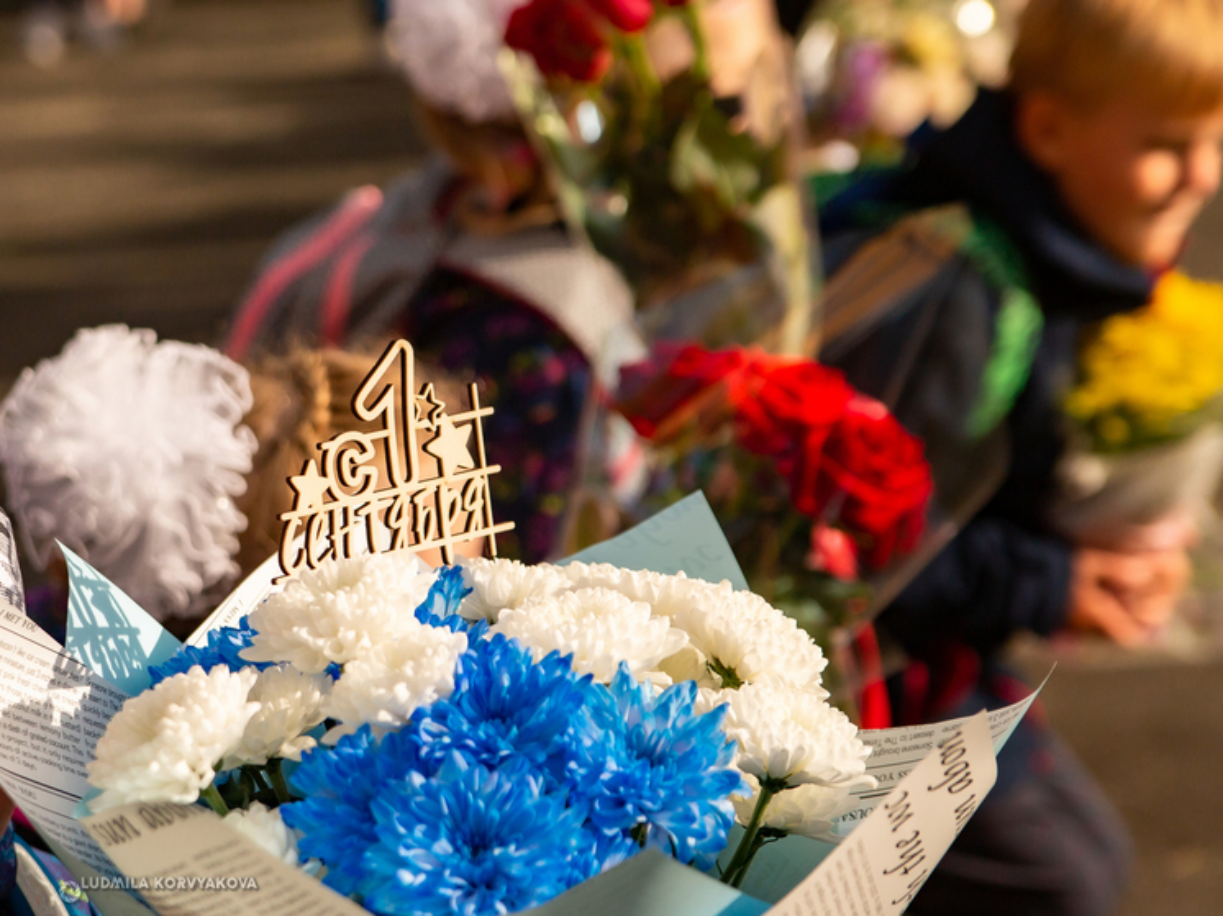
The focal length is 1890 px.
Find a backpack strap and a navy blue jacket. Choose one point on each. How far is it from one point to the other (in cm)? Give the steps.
Backpack strap: pixel (1007, 325), depth ≈ 130.4 cm
Navy blue jacket: pixel (1068, 294), depth ≈ 135.9 cm
Difference across the image ≈ 6.1 cm
Depth difference = 135.9 - 130.4 = 5.5 cm
Distance = √(difference across the image² + depth difference²) = √(6.1² + 5.5²) = 8.2 cm
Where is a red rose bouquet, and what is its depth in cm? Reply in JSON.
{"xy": [787, 474], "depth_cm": 103.8}
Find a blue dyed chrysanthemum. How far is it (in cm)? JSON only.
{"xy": [661, 769], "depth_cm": 61.2}
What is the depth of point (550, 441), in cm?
135.6
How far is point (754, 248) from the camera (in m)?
1.185
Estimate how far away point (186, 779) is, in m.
0.603
